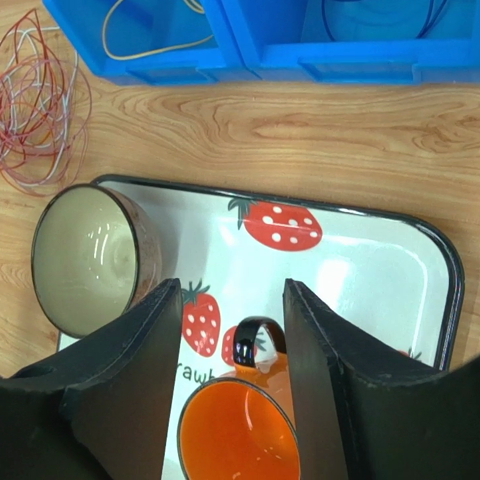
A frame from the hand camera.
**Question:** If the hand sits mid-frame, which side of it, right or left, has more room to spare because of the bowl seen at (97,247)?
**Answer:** right

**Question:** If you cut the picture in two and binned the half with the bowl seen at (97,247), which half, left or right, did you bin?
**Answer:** left

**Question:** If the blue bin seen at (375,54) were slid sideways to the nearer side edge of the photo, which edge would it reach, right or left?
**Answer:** right

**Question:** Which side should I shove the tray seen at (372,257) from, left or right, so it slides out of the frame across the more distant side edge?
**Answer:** right

